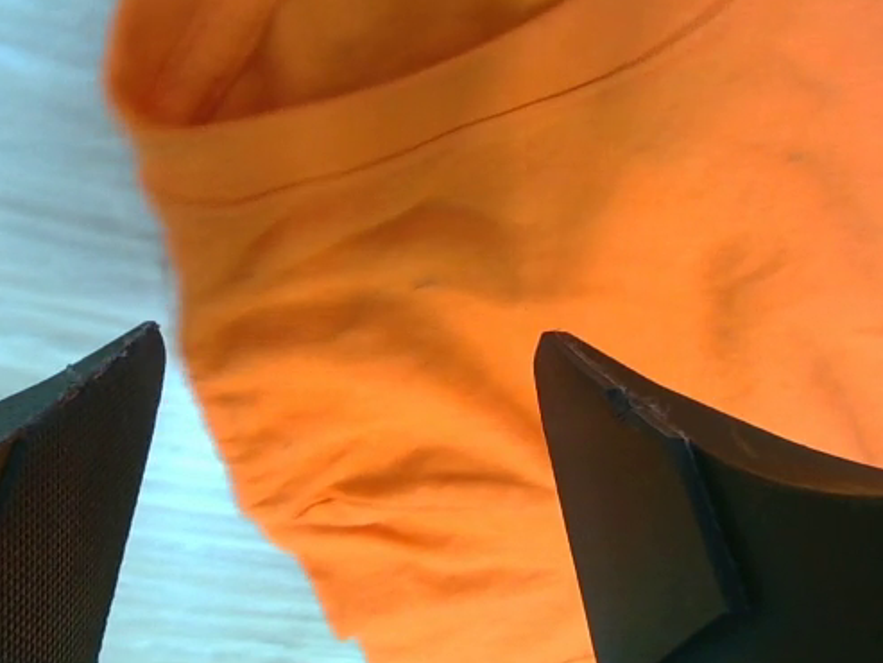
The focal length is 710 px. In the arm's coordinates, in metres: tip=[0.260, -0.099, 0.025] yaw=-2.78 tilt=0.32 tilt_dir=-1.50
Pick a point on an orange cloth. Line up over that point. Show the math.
Orange cloth: at (466, 90)
Going straight down, the gripper lands at: (349, 308)
Error right in the picture ~ 0.023 m
Error up in the picture ~ 0.051 m
Picture right, in the arm's axes = (cos(yaw), sin(yaw)) = (cos(-2.78), sin(-2.78)) = (-0.935, -0.354)
Picture up, in the arm's axes = (-sin(yaw), cos(yaw)) = (0.354, -0.935)
Move = error right * picture right + error up * picture up = 0.023 * (-0.935, -0.354) + 0.051 * (0.354, -0.935) = (-0.003, -0.056) m
New position = tip + move = (0.260, -0.099) + (-0.003, -0.056) = (0.257, -0.155) m
Length of the move = sqrt((-0.003)**2 + (-0.056)**2) = 0.056 m
Lined up to begin with (within 0.02 m)? 0.056 >= 0.02, so no
